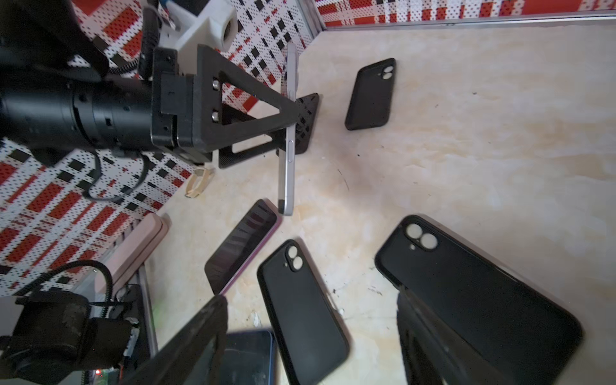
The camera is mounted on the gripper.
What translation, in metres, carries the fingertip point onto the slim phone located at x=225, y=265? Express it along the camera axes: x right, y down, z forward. (-0.139, 0.067, 0.254)
